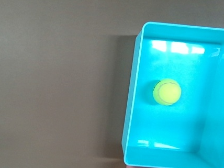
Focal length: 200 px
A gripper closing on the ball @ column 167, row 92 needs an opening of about 6.6 cm.
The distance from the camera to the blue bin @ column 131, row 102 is 47.6 cm.
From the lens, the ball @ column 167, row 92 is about 48.0 cm away.
